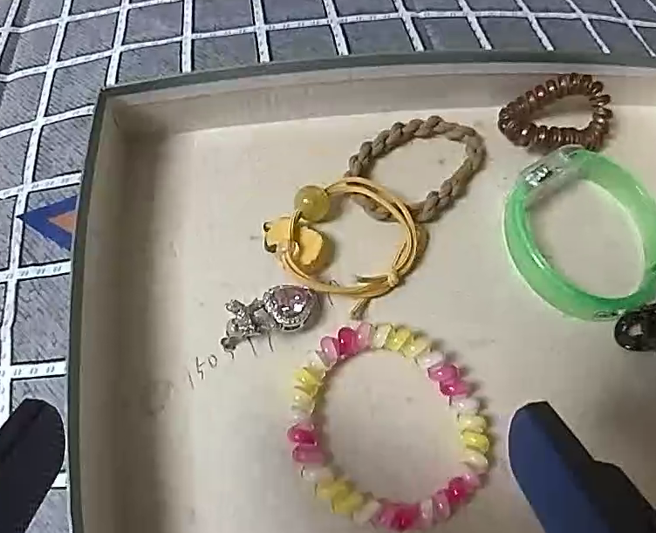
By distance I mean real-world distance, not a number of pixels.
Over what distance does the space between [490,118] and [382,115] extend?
0.170 feet

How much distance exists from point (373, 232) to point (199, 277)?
0.227ft

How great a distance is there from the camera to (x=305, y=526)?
6.41 inches

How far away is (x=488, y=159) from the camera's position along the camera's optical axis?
0.228 m

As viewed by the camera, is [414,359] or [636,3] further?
[636,3]

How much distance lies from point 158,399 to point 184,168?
9.9 centimetres

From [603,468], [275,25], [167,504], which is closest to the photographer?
[603,468]

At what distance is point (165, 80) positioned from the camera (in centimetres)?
20.2

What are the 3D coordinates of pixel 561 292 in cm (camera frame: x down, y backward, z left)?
(1.0, -18.9, -8.8)

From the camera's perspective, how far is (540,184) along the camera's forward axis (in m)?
0.207

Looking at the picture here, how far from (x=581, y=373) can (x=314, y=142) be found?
5.73 inches

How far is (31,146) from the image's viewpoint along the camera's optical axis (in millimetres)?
232

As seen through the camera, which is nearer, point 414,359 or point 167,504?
point 167,504

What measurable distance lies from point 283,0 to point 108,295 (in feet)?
0.638

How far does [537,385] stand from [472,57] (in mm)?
139

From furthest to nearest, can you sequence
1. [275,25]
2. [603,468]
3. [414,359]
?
[275,25], [414,359], [603,468]

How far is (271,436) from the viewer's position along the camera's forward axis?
0.574 feet

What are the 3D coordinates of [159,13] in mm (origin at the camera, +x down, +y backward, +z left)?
(-146, -275, 96)

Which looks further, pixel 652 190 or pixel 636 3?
pixel 636 3

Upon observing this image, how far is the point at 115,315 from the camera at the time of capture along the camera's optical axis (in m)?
0.189

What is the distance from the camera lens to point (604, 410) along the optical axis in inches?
7.12

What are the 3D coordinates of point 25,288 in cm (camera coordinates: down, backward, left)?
(1.0, -20.0, 12.6)

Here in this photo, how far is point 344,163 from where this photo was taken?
224mm
